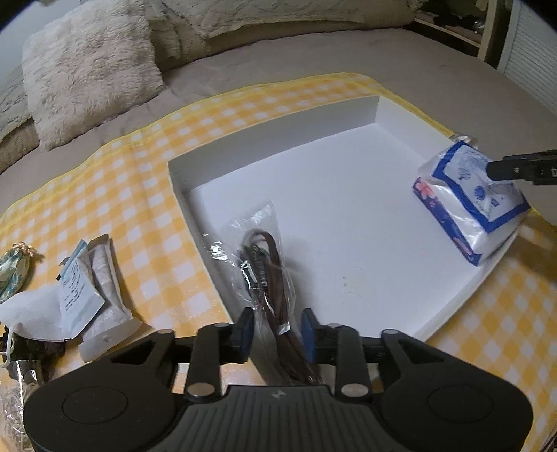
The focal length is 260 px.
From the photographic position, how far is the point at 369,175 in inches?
11.27

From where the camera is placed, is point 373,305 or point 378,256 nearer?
point 373,305

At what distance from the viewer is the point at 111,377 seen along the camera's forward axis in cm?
5.7

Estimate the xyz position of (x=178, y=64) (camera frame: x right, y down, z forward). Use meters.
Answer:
(-0.288, -0.552, 0.563)

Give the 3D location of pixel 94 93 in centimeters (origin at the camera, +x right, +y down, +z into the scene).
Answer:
(-39.5, -34.7, 37.4)

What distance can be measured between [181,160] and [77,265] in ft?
0.52

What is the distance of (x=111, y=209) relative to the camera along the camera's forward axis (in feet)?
0.95

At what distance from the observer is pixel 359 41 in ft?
2.10

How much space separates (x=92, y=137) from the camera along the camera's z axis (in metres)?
0.40

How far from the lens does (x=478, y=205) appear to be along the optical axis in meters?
0.20

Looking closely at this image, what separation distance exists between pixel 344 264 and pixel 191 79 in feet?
1.86

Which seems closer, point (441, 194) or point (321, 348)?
point (321, 348)

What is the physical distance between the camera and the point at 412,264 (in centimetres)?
22.2

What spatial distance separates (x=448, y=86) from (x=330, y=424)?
2.552ft

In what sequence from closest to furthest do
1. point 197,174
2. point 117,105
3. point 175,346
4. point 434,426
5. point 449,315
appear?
1. point 434,426
2. point 175,346
3. point 449,315
4. point 197,174
5. point 117,105

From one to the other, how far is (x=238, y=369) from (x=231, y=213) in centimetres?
15.5

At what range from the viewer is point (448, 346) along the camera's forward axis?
18.0cm

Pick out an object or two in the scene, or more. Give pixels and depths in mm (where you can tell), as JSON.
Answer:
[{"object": "cord bag", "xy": [264, 257]}, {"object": "tray", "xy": [279, 139], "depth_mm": 300}]
